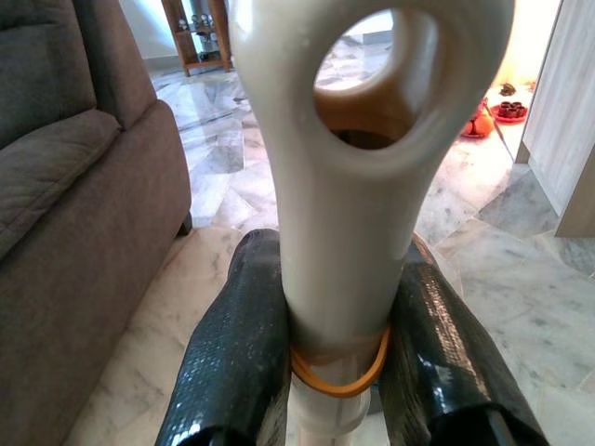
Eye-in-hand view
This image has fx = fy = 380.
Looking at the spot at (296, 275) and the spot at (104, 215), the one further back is the spot at (104, 215).
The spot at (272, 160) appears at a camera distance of 6.5cm.
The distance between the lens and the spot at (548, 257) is 100.7cm.
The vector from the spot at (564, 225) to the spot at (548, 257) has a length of 10.6cm.
